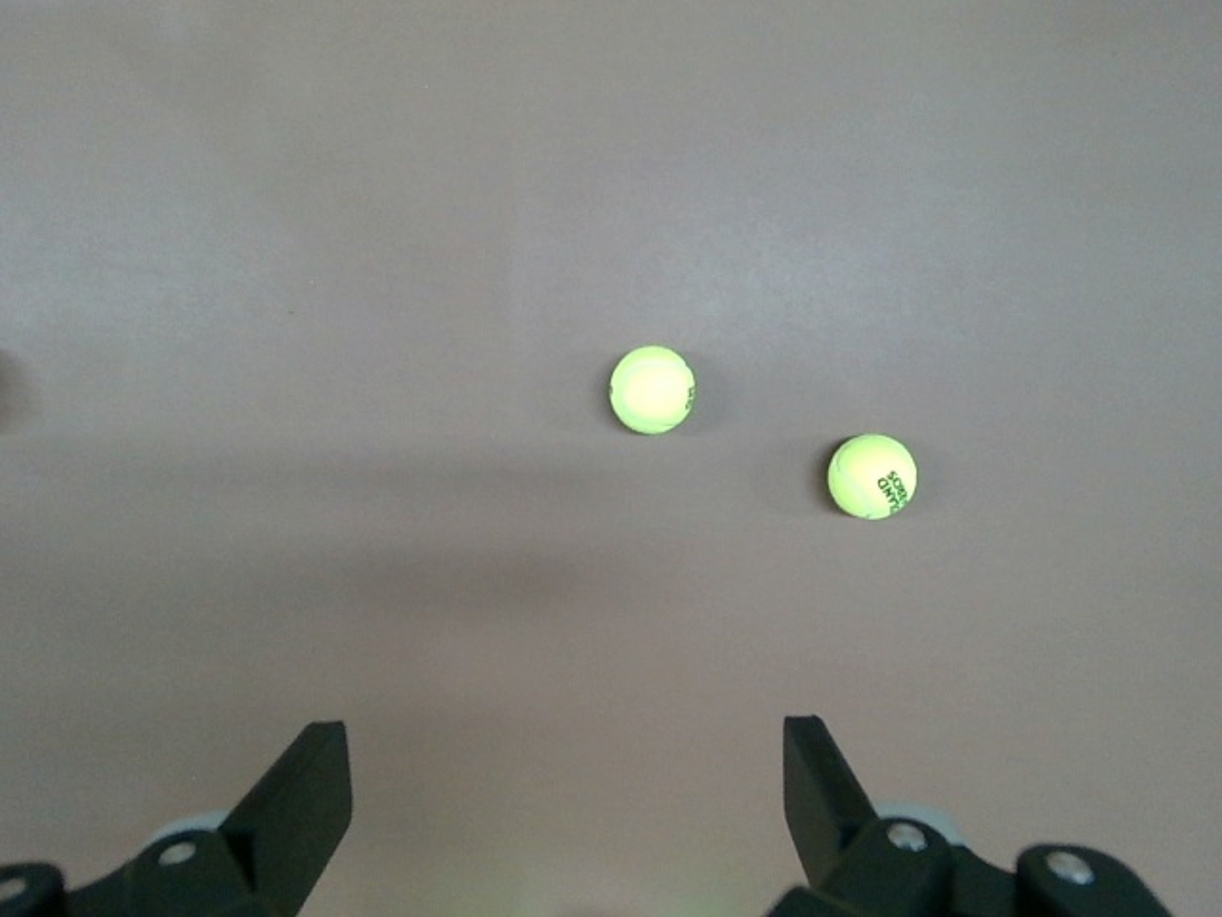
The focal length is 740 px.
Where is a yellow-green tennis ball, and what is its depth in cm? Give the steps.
Pixel: (652, 381)
Edges: (652, 346), (652, 432)
Apparent size = 432 - 346 = 86 px
Real size ~ 6.7 cm
Depth = focal length * real size / apparent size = 740 * 6.7 / 86 = 57.7 cm
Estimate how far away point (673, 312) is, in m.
0.613
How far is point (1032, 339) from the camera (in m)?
0.604
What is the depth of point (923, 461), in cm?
62.2
